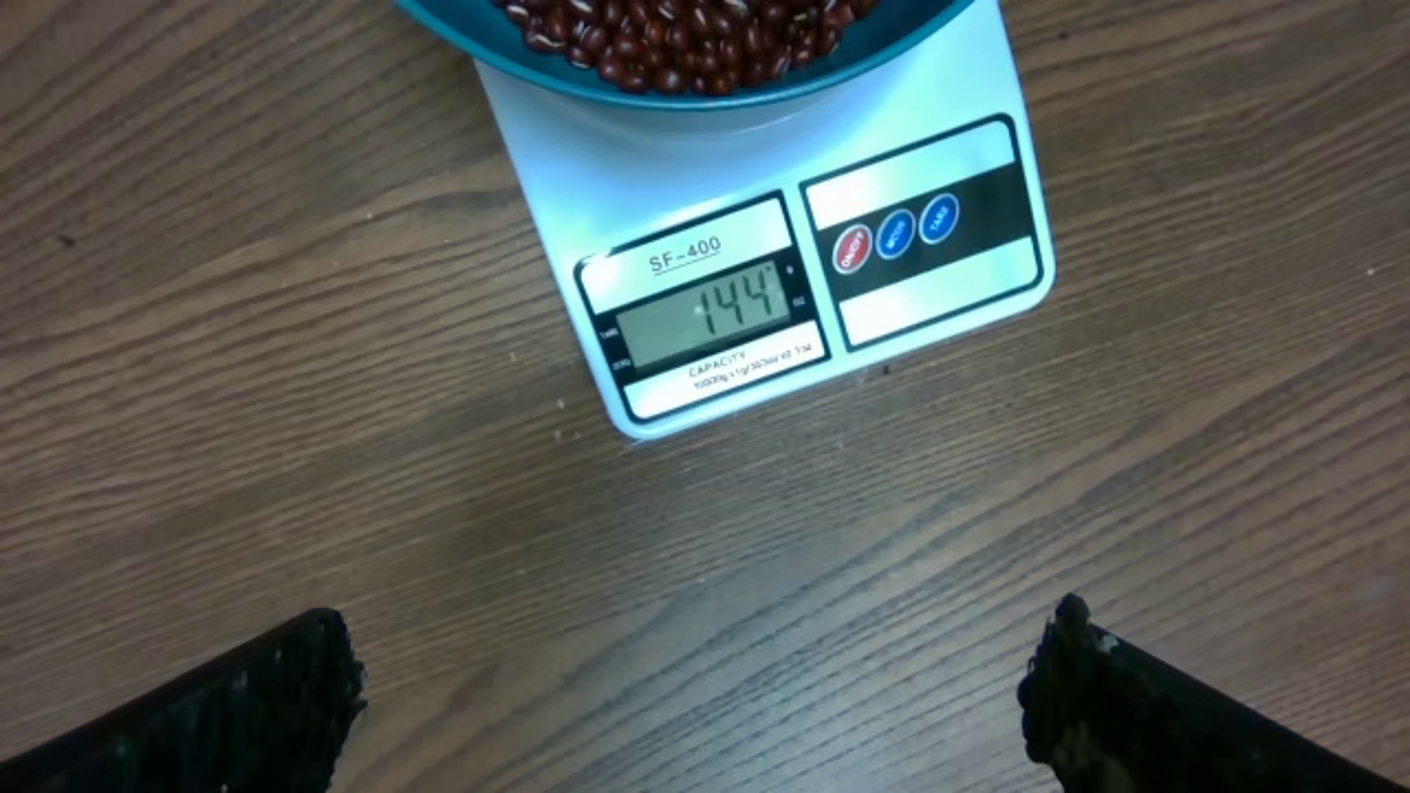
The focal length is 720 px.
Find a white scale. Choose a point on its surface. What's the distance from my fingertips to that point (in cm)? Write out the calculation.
Where the fingertips would meet: at (701, 651), depth ≈ 9.5 cm
White scale: at (789, 239), depth ≈ 22.2 cm
Ahead = object depth - fingertip depth = 22.2 - 9.5 = 12.7 cm
Right of the fingertips ≈ 2.6 cm
Down from the fingertips ≈ -8.3 cm
Total distance = sqrt(ahead^2 + right^2 + down^2) = sqrt(12.7^2 + 2.6^2 + (-8.3)^2) = 15.4 cm
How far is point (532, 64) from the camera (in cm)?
17.6
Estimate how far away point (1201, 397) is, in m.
0.256
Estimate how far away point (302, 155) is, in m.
0.232
